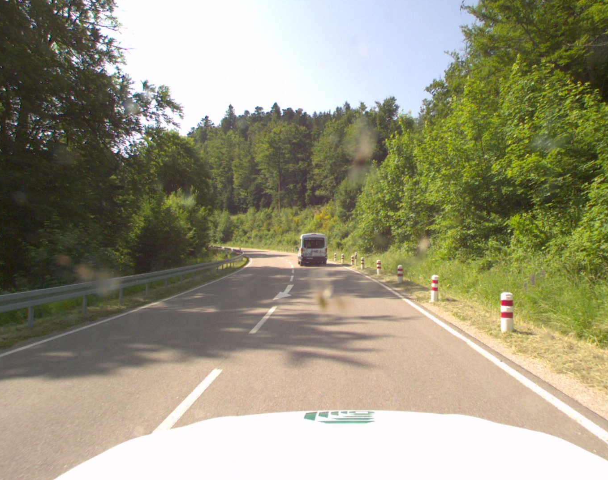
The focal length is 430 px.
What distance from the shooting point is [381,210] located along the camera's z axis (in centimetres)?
3728

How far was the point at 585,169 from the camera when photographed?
12.3m

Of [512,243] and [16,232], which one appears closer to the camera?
[512,243]

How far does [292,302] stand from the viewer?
1232 cm

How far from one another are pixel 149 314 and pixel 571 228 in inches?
482

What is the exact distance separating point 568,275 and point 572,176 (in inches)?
191

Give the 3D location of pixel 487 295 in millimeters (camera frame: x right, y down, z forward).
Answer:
(5454, 1629, 12441)

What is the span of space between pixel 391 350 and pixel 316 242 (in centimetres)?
2546

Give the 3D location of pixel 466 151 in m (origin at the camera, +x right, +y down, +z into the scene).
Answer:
(7.34, -3.90, 19.03)

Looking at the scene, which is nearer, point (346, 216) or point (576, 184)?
point (576, 184)

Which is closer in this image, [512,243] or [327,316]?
[327,316]

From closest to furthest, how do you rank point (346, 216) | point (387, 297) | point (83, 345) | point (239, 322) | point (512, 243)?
point (83, 345)
point (239, 322)
point (387, 297)
point (512, 243)
point (346, 216)

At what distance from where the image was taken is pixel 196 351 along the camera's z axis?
21.9ft

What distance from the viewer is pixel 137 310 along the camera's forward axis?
1167 cm

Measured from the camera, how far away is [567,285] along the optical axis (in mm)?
10095

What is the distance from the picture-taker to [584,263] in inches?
370

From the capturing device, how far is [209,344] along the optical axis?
7.18 meters

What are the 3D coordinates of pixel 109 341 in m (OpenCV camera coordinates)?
(-3.30, 1.72, 7.65)

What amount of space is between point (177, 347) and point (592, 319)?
7.00 m

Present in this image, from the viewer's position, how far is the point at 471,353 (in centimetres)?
603

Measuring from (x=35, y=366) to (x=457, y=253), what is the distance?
53.2 ft

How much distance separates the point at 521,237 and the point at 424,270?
6.30 metres

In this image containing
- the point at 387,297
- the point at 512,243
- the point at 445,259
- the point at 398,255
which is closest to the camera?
the point at 387,297
